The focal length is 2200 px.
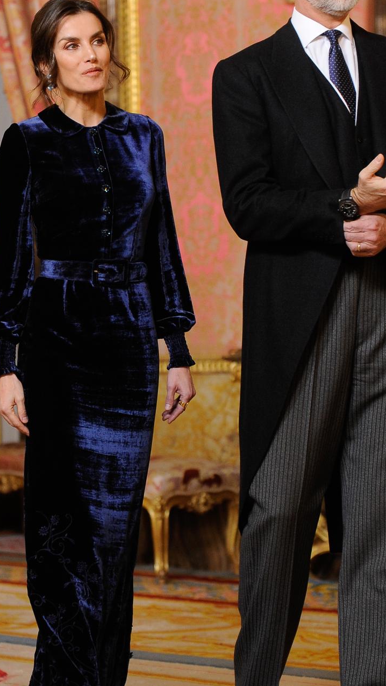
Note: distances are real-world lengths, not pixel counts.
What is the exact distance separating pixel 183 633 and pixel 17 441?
566 centimetres

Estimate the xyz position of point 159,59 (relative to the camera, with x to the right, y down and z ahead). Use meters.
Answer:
(-0.17, -1.48, 11.51)

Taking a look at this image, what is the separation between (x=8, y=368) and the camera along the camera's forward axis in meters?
4.78

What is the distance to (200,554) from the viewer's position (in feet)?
35.1

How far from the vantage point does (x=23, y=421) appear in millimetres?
4798

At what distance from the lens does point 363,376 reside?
189 inches

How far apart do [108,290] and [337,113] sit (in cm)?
63

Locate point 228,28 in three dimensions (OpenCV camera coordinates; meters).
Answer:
(0.18, -1.58, 11.02)

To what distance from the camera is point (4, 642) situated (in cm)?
747

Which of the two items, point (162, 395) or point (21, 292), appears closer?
point (21, 292)

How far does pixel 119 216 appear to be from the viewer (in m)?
4.81

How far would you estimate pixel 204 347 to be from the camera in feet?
36.8

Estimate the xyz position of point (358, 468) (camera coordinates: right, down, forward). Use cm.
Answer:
(37, 28, 485)

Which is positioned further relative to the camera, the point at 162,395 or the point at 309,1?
the point at 162,395

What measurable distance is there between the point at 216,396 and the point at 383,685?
20.7ft

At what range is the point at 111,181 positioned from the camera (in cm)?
481

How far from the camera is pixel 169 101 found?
11.4 m

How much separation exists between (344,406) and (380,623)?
1.57ft

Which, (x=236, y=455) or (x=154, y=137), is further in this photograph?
(x=236, y=455)

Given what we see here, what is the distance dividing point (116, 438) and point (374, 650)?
2.37 ft

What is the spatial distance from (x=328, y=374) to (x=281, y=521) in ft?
1.10
